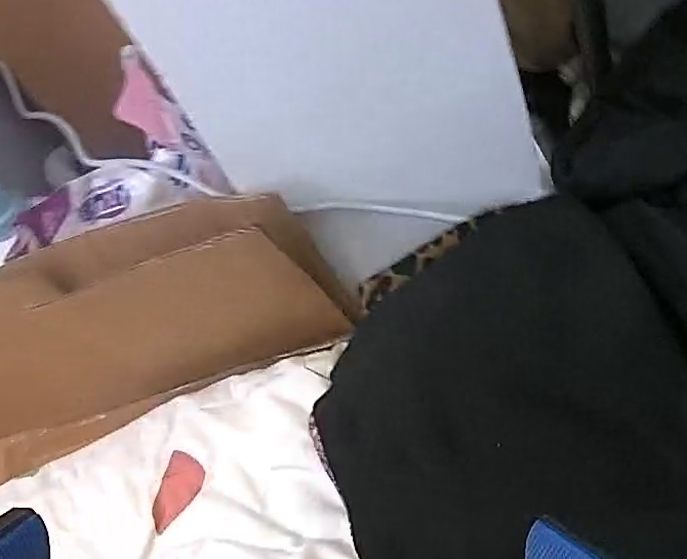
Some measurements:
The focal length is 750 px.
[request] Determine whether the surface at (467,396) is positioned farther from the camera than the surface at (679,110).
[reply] Nope
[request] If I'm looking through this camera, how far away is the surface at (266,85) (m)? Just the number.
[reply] 0.526
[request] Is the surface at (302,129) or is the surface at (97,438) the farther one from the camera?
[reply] surface at (97,438)
